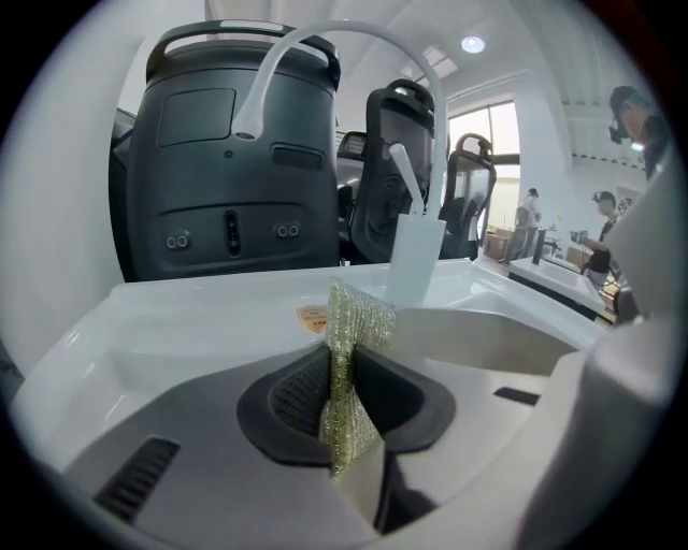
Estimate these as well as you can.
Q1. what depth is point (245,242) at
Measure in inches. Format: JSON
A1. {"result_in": 11.8}

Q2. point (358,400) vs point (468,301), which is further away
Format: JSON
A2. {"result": "point (468,301)"}

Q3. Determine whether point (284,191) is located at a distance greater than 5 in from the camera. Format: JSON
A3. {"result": true}

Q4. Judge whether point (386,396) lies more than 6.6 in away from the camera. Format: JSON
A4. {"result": false}

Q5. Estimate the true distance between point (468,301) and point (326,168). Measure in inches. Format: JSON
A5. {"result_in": 15.9}

